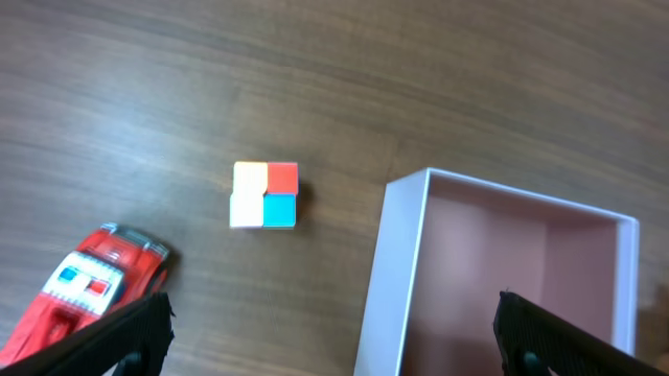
<question>If we keep only the pixel columns to the right of the coloured block near (x=279, y=203)'s center, is the red toy truck near (x=112, y=272)'s center kept?</question>
<answer>no</answer>
<question>Which half of a non-mirrored copy of this photo contains the red toy truck near (x=112, y=272), left or right?</question>
<answer>left</answer>
<question>With a close-up lens at one fixed working distance, which of the colourful cube near (x=266, y=181) or the coloured block near (x=279, y=203) would take less scanning to image completely?</question>
<answer>the coloured block</answer>
<question>For a product photo, which of the coloured block near (x=279, y=203) or the colourful cube near (x=266, y=181) would need the bigger light tent?</question>
<answer>the colourful cube</answer>
